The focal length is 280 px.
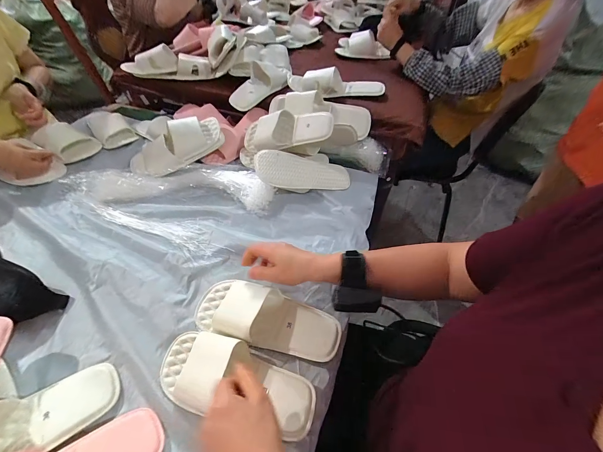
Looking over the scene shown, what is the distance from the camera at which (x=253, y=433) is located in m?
0.269

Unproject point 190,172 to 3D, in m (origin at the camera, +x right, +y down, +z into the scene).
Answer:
(-0.260, -0.126, 0.647)

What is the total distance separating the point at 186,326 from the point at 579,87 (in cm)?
193.1

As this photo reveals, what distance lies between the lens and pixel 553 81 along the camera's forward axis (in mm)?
1328

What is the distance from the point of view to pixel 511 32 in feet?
2.689

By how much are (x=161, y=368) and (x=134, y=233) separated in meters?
0.294

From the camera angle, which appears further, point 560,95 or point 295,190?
point 560,95

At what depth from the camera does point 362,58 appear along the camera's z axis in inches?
38.45

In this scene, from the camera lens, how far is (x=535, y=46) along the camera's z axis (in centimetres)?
78.1

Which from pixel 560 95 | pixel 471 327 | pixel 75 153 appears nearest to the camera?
pixel 471 327

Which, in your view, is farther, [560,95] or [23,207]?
[560,95]

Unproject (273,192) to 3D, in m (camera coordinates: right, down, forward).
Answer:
(-0.064, -0.077, 0.633)

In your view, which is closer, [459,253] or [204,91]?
[459,253]

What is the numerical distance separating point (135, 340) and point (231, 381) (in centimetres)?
22.4

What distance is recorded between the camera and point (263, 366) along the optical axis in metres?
0.422

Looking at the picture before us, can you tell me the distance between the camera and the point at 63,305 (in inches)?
19.18

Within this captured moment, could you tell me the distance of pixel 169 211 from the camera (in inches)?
24.93

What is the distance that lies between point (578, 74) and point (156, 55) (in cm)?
180.0

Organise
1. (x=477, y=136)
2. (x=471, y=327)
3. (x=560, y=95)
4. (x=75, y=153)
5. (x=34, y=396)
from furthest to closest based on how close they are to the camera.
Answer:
1. (x=560, y=95)
2. (x=477, y=136)
3. (x=75, y=153)
4. (x=34, y=396)
5. (x=471, y=327)

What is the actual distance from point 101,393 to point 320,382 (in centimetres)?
31.4

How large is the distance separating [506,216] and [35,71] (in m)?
2.205

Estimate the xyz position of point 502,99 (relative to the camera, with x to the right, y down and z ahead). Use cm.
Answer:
(66.6, -41.9, 91.8)

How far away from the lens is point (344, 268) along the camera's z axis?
0.424 metres
